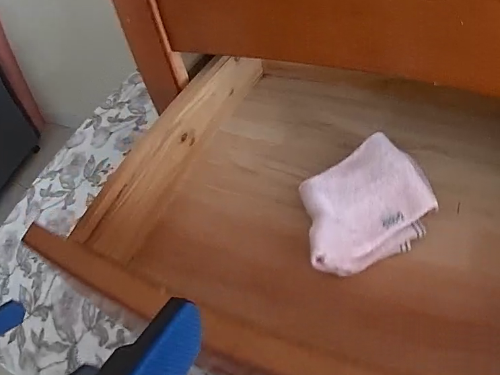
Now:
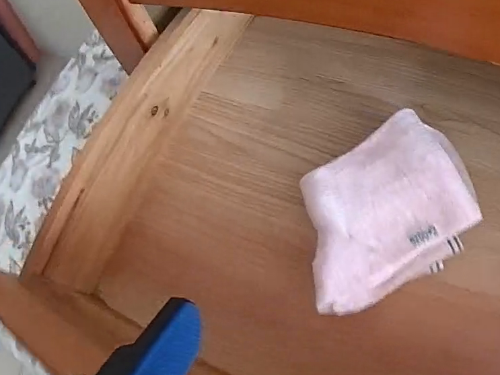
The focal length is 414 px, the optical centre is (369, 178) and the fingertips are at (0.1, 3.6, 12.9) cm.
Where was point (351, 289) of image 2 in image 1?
[338, 259]
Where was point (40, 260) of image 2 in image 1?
[83, 233]
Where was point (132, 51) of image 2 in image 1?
[168, 90]
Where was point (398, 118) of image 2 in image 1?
[373, 139]
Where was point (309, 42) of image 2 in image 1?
[304, 96]
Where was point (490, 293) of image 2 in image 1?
[450, 266]
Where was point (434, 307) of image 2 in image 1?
[405, 277]
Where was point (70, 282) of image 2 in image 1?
[110, 253]
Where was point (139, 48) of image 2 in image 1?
[175, 88]
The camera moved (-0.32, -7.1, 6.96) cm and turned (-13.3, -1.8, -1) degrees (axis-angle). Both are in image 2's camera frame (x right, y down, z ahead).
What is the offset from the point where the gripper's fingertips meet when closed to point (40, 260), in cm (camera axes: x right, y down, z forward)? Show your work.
Same point in image 1: (83, 233)
Lens distortion: too large to triangulate
Depth by eye ~ 18.3 cm
Right of the camera ~ -19.5 cm
Down from the camera ~ 4.8 cm
Offset = (right, down, depth) - fingertips = (-19.5, 4.8, 18.3) - (0.1, 3.6, 12.9) = (-19.6, 1.2, 5.4) cm
Between the fingers? no
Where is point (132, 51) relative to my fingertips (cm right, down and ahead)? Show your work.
Same point in image 1: (168, 90)
Lens distortion: too large to triangulate
Depth by eye ~ 25.8 cm
Right of the camera ~ -17.5 cm
Down from the camera ~ -9.4 cm
Offset = (right, down, depth) - fingertips = (-17.5, -9.4, 25.8) - (0.1, 3.6, 12.9) = (-17.6, -13.0, 12.9) cm
Between the fingers? no
